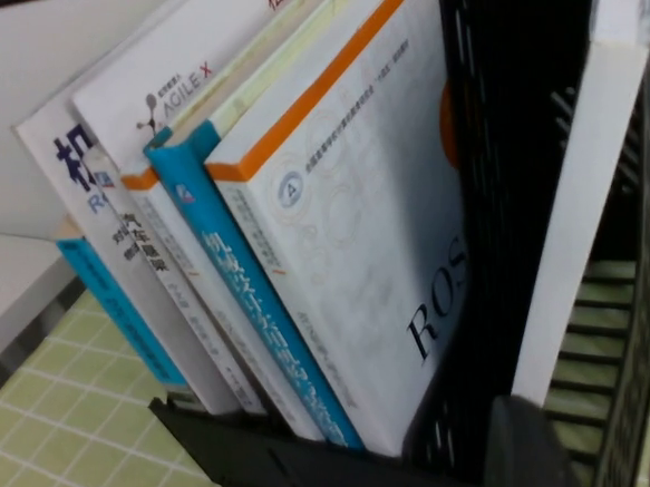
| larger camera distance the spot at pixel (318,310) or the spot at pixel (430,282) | The spot at pixel (430,282). |
